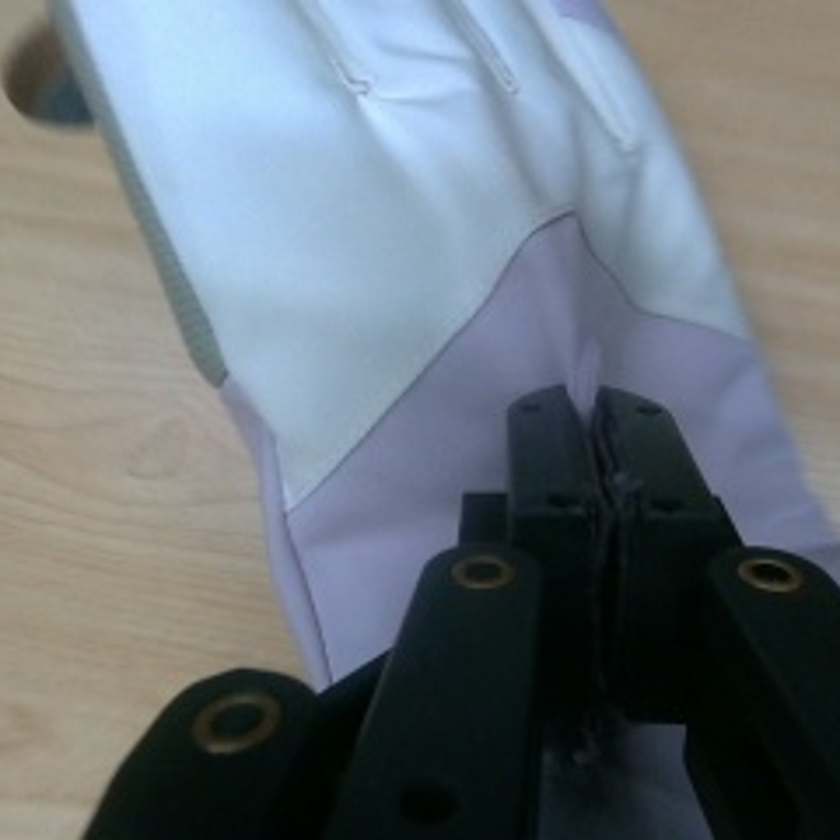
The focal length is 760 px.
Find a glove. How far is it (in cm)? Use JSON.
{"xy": [407, 180], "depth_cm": 15.4}
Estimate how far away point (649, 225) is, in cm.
17.3
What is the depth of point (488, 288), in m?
0.14
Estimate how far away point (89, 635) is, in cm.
15.1
